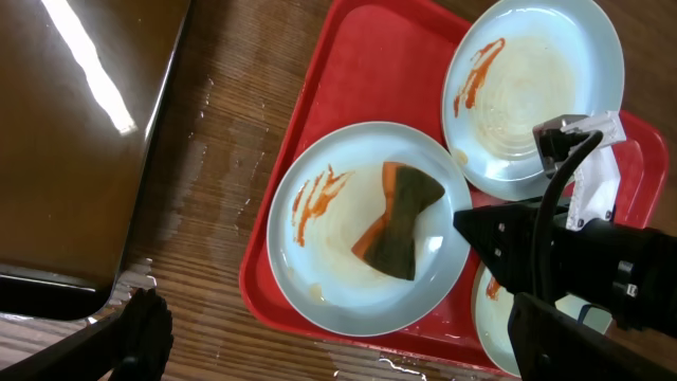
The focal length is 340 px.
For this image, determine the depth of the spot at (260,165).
Approximately 280 millimetres.
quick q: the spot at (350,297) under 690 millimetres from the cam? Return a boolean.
True
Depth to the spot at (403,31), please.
Approximately 293 millimetres.
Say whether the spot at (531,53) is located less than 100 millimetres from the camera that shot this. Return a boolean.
False
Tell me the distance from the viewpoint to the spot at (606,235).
Approximately 208 millimetres.
